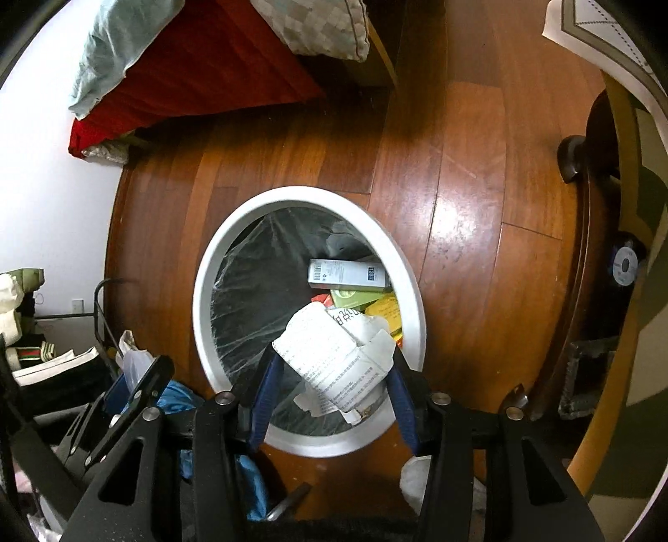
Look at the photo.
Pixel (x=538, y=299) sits 32.1 centimeters from the camera.
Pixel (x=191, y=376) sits 71.6 centimeters from the camera.
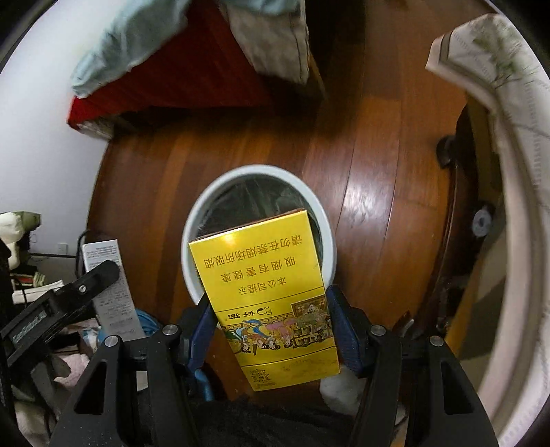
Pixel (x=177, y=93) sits 54.0 centimeters from the camera.
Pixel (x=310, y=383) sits 47.9 centimeters from the camera.
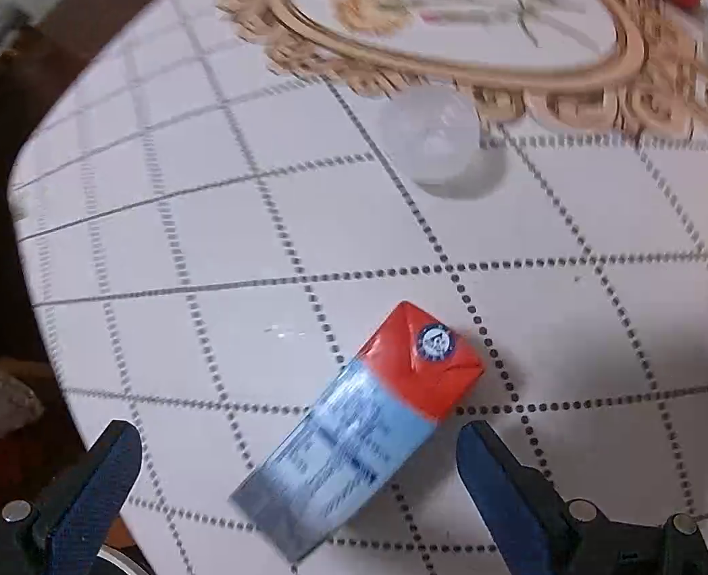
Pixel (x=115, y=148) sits 22.1 centimeters from the camera.
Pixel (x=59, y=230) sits 22.0 centimeters from the camera.
